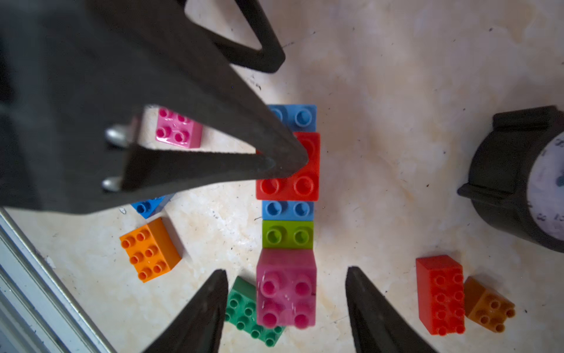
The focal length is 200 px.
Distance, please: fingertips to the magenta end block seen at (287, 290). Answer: 0.2 in
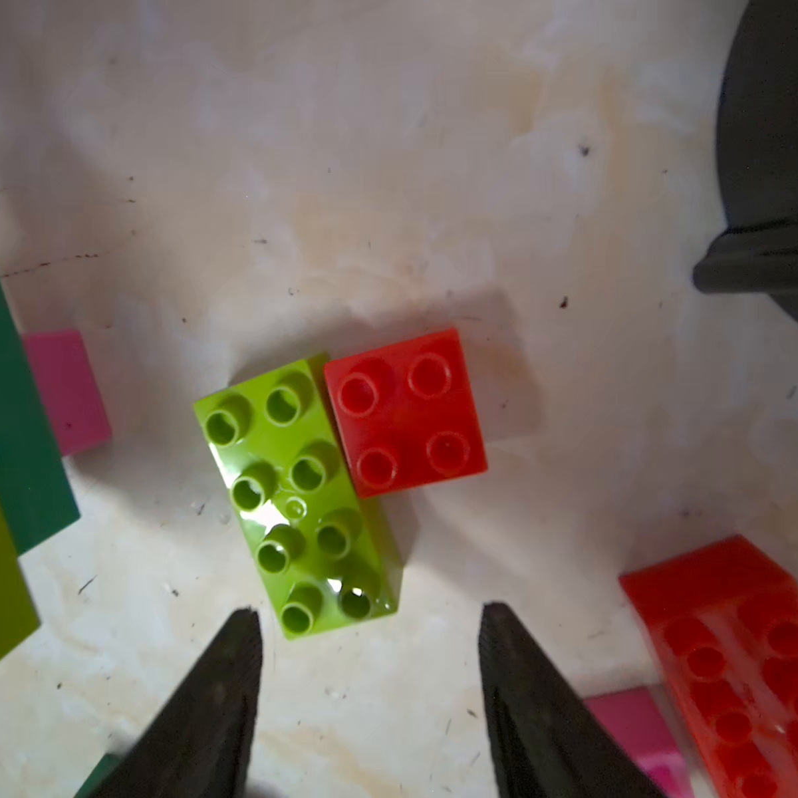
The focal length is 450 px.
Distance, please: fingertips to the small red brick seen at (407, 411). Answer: 1.9 in
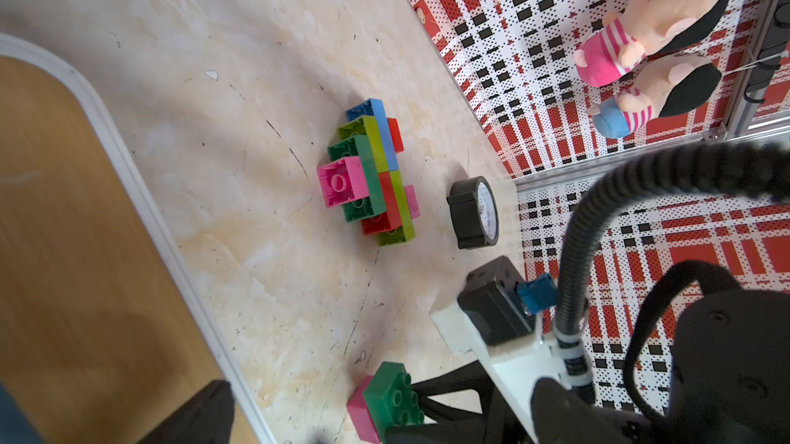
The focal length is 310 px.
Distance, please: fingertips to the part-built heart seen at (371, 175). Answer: 7.4 in
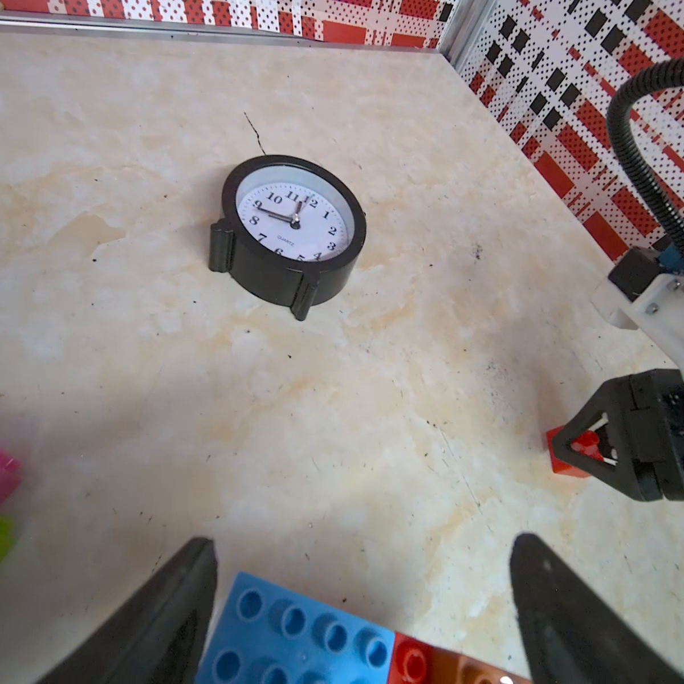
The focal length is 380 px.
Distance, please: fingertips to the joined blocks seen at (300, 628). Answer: 2.4 in
